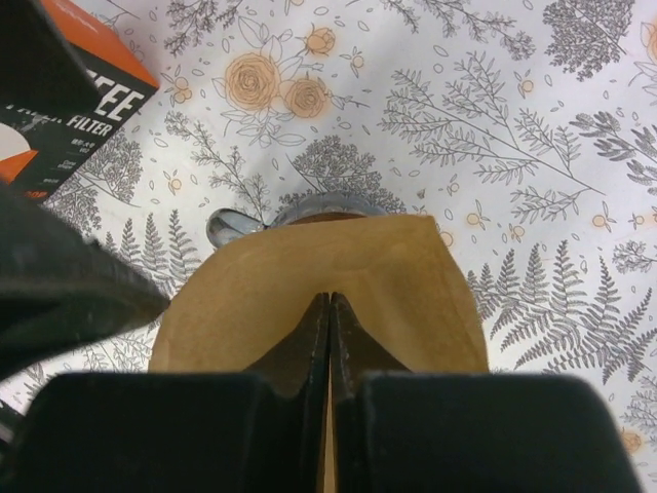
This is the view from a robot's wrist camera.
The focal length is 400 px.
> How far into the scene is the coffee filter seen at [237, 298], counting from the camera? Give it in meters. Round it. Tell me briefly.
The camera is 0.13m from the coffee filter seen at [237, 298].
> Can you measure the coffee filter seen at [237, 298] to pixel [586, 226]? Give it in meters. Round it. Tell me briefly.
That's roughly 0.27m.
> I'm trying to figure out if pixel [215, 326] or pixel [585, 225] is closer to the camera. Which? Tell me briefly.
Closer: pixel [215, 326]
